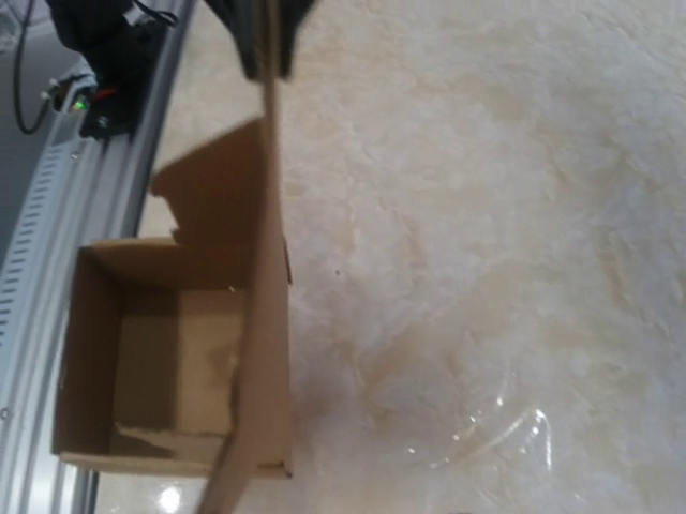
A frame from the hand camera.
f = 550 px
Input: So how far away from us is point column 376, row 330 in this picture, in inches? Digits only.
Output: 15
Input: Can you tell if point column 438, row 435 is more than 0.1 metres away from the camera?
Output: Yes.
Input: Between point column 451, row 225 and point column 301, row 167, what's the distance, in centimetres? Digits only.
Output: 14
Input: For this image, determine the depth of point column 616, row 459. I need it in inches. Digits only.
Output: 12
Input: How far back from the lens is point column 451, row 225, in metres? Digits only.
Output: 0.41
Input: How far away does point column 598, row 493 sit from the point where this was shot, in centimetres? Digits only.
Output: 29
